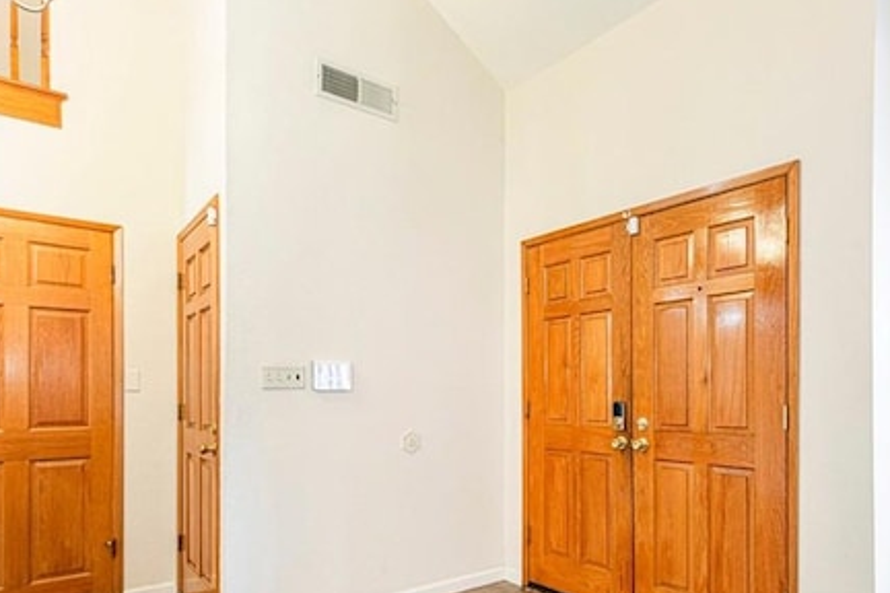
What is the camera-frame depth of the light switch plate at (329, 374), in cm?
313.3
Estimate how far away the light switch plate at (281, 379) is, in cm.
297.9
